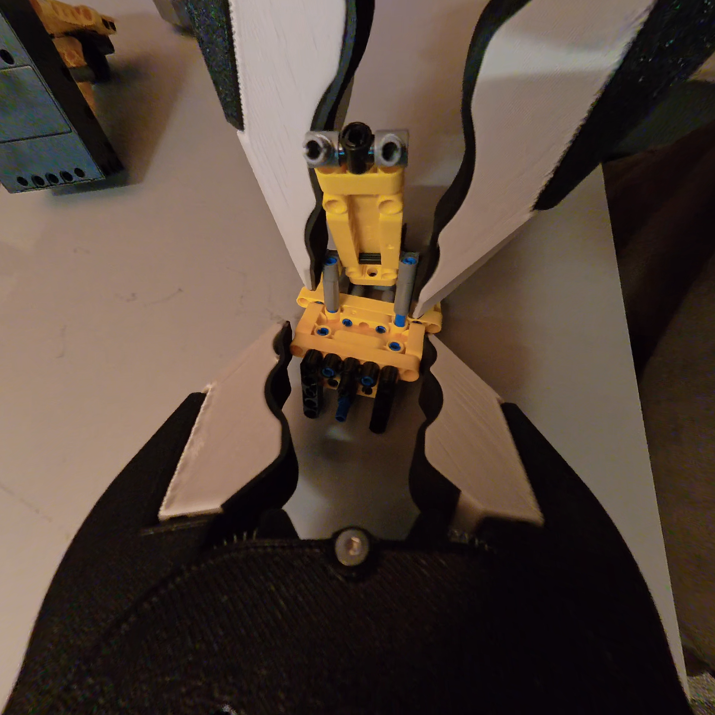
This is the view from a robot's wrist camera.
Input: What's the depth to the yellow brick-built assembly at (358, 309)?
Output: roughly 13.9 centimeters
Input: how much deeper in the frame is the white table at (116, 309) than pixel (401, 302)
Output: roughly 4.3 centimeters
Input: I'd like to know the distance between the white table at (116, 309) and the yellow brick-built assembly at (358, 309).
Output: roughly 13.9 centimeters
Input: How much distance separates the camera from pixel (597, 243)?
Output: roughly 17.0 centimeters
Input: Is it more than 6 centimeters from the camera to the dark blue-grey box at (42, 116)?
Output: yes
Input: What's the depth of pixel (571, 0) in this frame?
Output: roughly 4.9 centimeters
